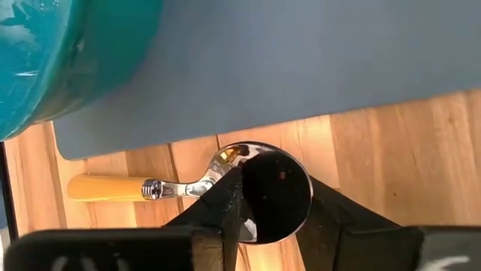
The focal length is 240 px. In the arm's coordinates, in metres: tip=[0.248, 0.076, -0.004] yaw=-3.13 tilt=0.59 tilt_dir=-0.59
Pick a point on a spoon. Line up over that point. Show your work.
Spoon: at (190, 187)
Spot straight below the gripper: (268, 177)
Error right in the picture ≈ -0.047 m
Error up in the picture ≈ -0.010 m
Picture right, in the arm's axes = (cos(yaw), sin(yaw)) = (cos(-3.13), sin(-3.13)) = (-1.000, -0.012)
Picture up, in the arm's axes = (-sin(yaw), cos(yaw)) = (0.012, -1.000)
Move = error right × picture right + error up × picture up = -0.047 × (-1.000, -0.012) + (-0.010) × (0.012, -1.000) = (0.047, 0.011) m
Target = tip + move = (0.248, 0.076) + (0.047, 0.011) = (0.295, 0.087) m
Distance to move = √(0.047² + 0.011²) = 0.048 m
Lined up before the move (within 0.02 m)? 0.048 ≥ 0.02, so no
